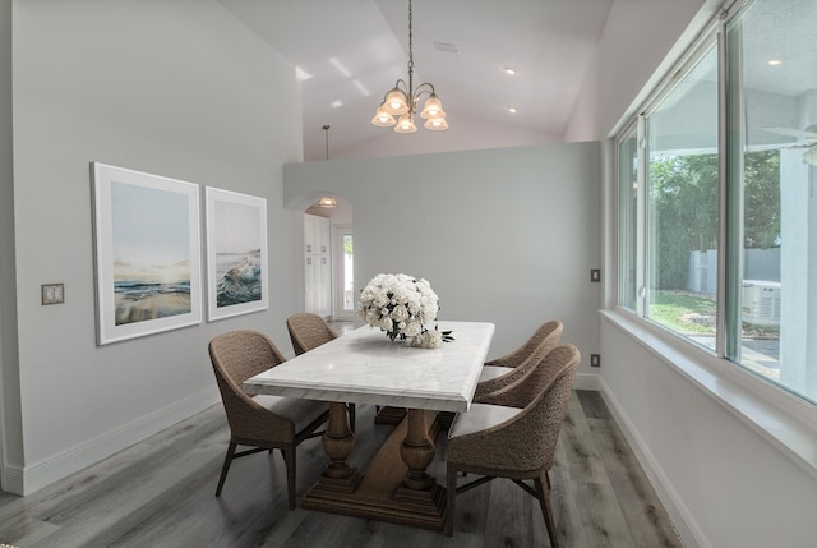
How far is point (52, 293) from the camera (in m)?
2.49
